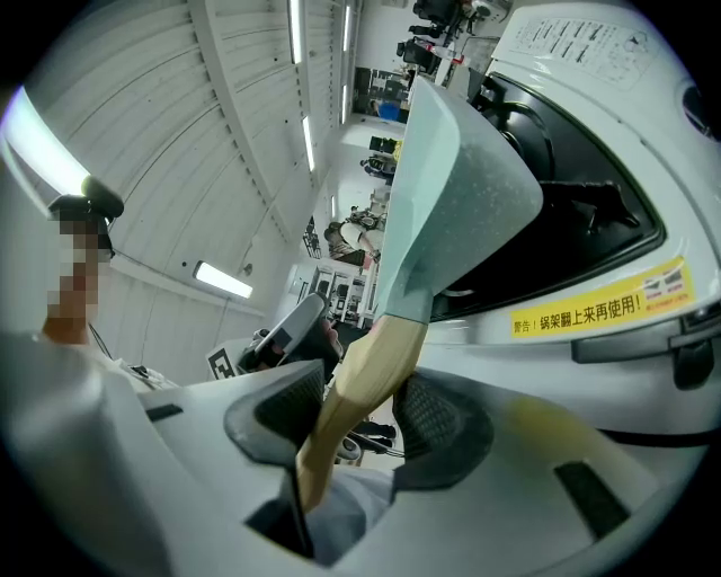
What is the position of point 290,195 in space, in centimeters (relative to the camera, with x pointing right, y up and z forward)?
(-164.6, 207.6, 355.0)

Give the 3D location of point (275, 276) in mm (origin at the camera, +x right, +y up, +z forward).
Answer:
(-2121, 192, 3982)

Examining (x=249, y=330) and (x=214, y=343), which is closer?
(x=214, y=343)

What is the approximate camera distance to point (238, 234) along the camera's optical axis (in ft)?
7.71

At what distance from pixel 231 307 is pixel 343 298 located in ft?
7.08

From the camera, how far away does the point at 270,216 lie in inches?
122.81

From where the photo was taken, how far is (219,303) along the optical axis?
77.46 inches

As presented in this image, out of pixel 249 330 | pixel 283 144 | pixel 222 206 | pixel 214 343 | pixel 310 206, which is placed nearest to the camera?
pixel 222 206

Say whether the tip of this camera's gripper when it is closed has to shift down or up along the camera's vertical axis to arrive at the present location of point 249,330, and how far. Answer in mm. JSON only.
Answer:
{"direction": "down", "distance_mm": 947}

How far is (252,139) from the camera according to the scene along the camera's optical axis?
182.8cm

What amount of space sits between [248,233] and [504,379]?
3382 mm

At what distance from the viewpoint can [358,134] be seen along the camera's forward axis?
13.570 ft

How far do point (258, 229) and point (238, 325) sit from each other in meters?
1.85

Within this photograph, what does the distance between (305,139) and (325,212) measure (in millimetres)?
2454

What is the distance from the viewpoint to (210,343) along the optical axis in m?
2.08

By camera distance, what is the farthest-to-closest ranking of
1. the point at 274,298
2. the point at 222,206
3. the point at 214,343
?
the point at 274,298 > the point at 214,343 > the point at 222,206

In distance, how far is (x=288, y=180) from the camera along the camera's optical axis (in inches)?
128.60

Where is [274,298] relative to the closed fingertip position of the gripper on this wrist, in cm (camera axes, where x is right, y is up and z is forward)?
(-207.7, -27.8, 374.4)

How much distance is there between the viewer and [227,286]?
6.208 ft

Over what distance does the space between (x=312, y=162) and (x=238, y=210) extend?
1975 mm

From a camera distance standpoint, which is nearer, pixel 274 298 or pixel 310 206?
pixel 274 298

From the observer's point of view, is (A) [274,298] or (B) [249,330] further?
(A) [274,298]

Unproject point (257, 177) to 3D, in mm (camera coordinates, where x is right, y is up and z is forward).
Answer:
(-1629, 1689, 2188)

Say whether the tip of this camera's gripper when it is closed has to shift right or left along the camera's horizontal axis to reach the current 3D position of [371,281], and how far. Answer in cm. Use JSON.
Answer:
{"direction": "right", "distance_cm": 15.8}

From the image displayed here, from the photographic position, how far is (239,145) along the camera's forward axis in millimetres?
1614

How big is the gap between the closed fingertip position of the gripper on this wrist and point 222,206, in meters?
2.79

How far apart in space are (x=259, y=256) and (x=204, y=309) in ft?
5.02
